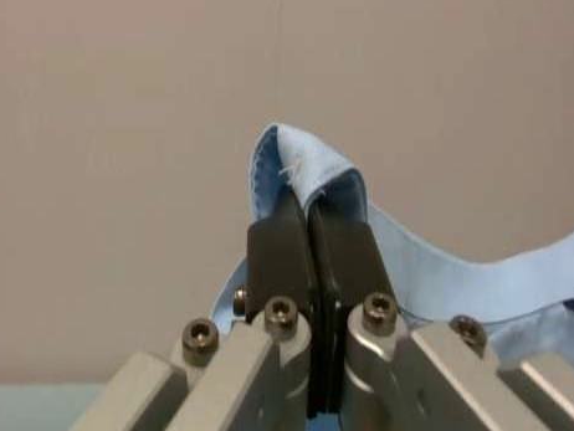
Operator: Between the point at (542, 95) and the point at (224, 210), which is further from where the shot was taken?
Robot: the point at (542, 95)
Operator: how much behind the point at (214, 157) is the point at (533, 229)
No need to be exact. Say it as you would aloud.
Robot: sixteen centimetres
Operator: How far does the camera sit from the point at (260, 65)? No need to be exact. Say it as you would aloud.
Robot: fifty-two centimetres
